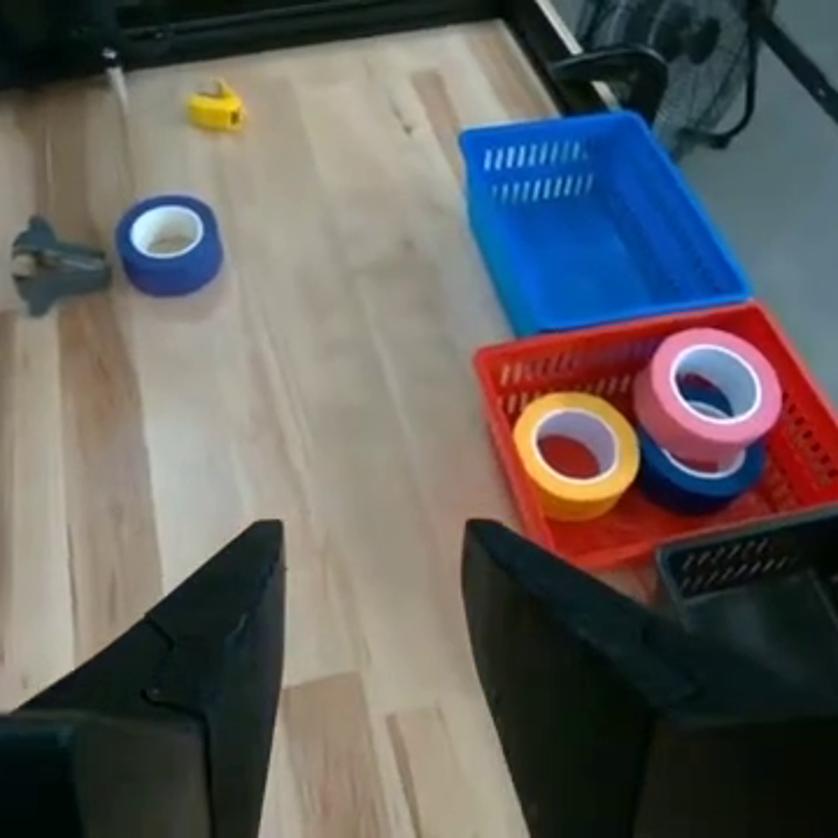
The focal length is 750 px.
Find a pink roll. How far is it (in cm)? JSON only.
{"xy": [704, 352], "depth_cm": 36.4}
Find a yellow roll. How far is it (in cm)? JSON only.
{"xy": [580, 417], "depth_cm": 37.9}
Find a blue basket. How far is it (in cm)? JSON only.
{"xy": [606, 252], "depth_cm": 46.7}
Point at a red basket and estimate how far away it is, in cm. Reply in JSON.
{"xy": [590, 361], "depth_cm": 37.9}
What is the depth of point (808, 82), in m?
1.97
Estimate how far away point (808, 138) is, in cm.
184.2
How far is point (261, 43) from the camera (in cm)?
58.2
